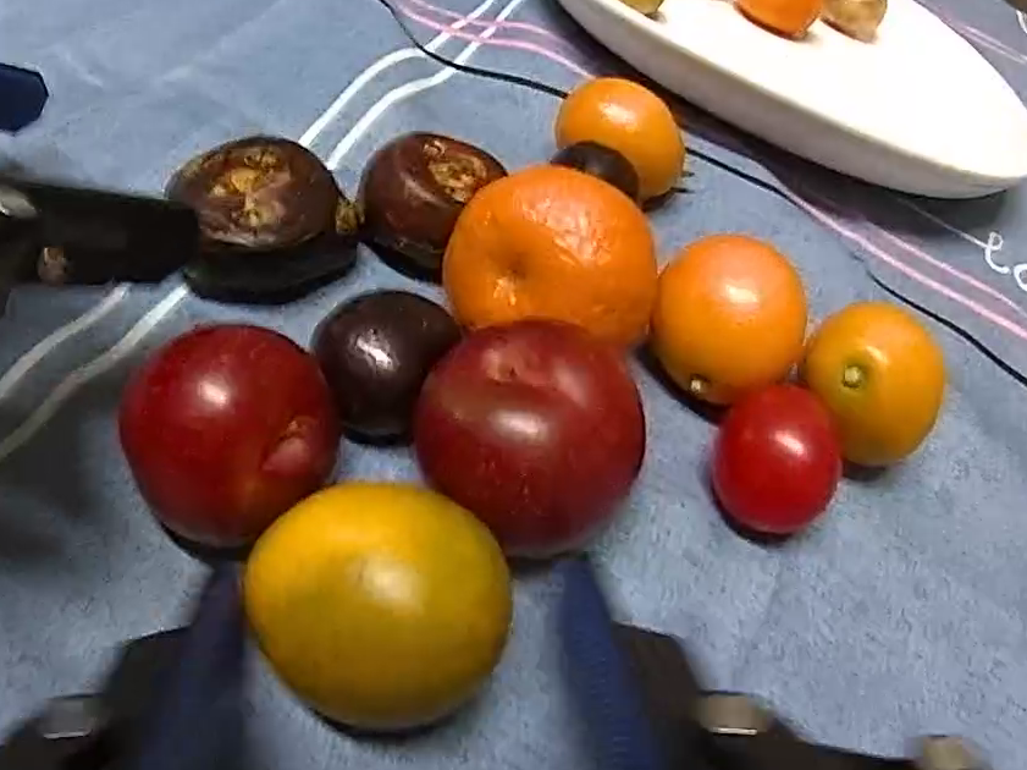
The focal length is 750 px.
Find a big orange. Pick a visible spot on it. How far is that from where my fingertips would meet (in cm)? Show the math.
Where the fingertips would meet: at (411, 588), depth ≈ 12.9 cm
Big orange: at (547, 242), depth ≈ 14.3 cm
Forward = object depth − fingertip depth = 14.3 − 12.9 = 1.4 cm
Right of the fingertips ≈ 2.7 cm
Down from the fingertips ≈ -6.3 cm
Distance = √(forward² + right² + down²) = √(1.4² + 2.7² + (-6.3)²) = 7.0 cm
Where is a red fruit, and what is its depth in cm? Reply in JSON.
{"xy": [228, 424], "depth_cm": 11.8}
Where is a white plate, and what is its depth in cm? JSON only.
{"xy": [906, 110], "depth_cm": 27.0}
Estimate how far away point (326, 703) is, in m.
0.10
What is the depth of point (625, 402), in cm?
12.2
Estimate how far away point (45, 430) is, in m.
0.15
